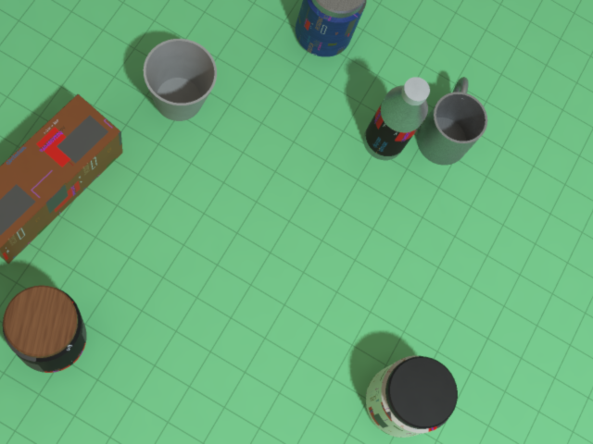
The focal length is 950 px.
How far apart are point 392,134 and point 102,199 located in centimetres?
36.5

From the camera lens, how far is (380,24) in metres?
1.295

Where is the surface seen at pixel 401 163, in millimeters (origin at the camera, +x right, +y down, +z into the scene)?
(137, -77, 1241)

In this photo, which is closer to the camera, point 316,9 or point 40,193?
point 40,193

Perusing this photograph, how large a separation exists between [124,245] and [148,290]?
2.51 inches

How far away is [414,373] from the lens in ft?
3.467

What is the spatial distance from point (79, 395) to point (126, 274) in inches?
6.05

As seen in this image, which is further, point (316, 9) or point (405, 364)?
point (316, 9)

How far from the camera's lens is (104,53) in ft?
4.017

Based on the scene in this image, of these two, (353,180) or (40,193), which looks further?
(353,180)

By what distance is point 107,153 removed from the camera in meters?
1.136

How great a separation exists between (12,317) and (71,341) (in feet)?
0.221

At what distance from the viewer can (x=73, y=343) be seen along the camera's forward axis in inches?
40.20

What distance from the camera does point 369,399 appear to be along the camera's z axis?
1.123 metres

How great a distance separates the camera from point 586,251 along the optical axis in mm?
1244

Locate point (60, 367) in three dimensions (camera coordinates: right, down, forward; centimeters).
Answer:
(-26.8, 16.6, 107.8)

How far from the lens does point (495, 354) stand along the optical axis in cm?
118.7

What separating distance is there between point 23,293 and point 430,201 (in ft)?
1.723

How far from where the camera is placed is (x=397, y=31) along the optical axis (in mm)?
1295

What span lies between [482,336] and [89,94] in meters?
0.582

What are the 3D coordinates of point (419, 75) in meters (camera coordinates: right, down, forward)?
(0.165, -0.197, 1.281)
